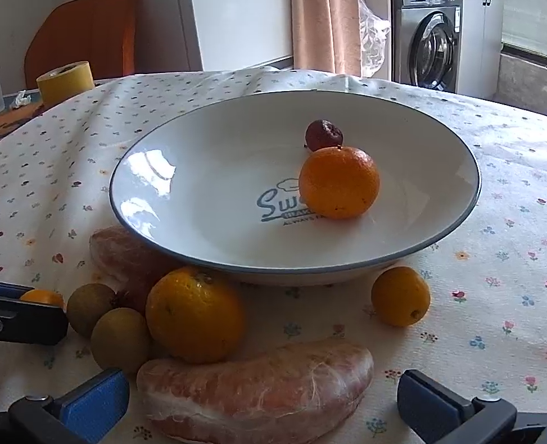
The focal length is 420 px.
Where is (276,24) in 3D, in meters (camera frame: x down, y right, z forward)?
(-0.567, 0.013, 1.107)

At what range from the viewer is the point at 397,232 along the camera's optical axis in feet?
0.69

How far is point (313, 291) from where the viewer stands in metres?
0.19

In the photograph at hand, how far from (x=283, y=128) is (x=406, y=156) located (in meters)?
0.09

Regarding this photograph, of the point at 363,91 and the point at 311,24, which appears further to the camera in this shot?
the point at 311,24

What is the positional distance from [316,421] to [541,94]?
2781 millimetres

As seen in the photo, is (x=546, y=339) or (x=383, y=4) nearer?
(x=546, y=339)

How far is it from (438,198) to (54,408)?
0.648 ft

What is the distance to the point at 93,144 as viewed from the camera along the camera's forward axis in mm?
339

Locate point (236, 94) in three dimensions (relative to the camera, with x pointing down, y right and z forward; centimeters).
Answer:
(-14.1, -3.9, 44.6)

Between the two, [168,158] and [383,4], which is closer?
[168,158]

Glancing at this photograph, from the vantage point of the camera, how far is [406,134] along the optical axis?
267mm

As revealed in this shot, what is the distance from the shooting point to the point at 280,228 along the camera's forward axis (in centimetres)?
22.6

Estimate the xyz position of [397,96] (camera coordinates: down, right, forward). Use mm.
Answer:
(-132, 128, 410)

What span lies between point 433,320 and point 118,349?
13.4 centimetres

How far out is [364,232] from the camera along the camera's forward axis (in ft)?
0.71

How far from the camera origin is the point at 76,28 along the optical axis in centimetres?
105.4

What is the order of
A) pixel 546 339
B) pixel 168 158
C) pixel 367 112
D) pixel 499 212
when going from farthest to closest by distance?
1. pixel 367 112
2. pixel 168 158
3. pixel 499 212
4. pixel 546 339

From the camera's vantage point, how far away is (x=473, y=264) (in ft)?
0.66

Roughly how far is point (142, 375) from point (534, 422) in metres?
0.13

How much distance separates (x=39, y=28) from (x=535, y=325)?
57.44 inches

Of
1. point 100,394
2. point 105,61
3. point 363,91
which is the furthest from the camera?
point 105,61

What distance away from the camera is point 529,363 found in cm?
14.7
